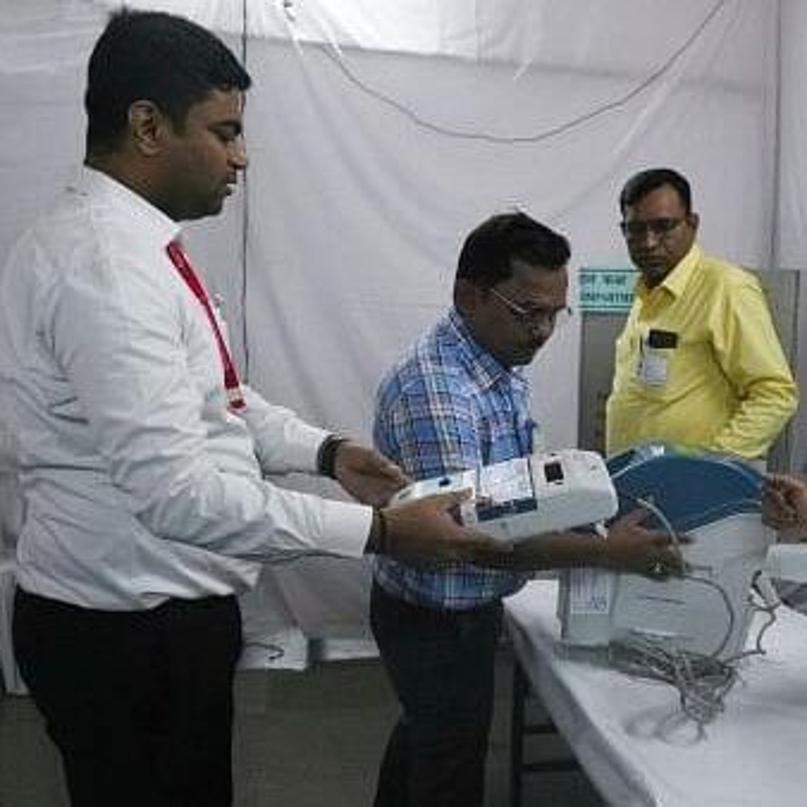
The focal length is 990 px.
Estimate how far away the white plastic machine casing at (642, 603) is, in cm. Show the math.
Edges: (558, 583), (754, 583)
Real span ≈ 29.4 cm
Apparent span = 754 − 558 = 196 px
Distance from the camera = focal length × real span / apparent span = 990 × 29.4 / 196 = 148.5 cm
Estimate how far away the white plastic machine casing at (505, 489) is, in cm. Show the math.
Edges: (393, 502), (603, 457)
Real span ≈ 28.1 cm
Apparent span = √((603 − 393)² + (502 − 457)²) = 215 px
Distance from the camera = focal length × real span / apparent span = 990 × 28.1 / 215 = 129.4 cm
